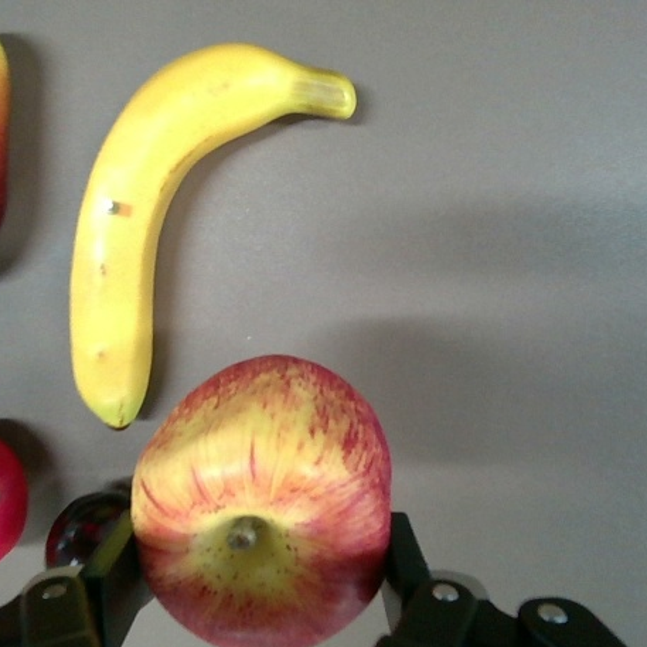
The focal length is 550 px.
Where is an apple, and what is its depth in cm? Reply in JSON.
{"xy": [261, 484], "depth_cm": 12.2}
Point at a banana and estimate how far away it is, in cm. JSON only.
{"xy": [217, 92], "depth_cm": 22.2}
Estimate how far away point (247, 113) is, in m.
0.229
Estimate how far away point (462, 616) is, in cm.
10.5
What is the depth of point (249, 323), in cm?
27.3
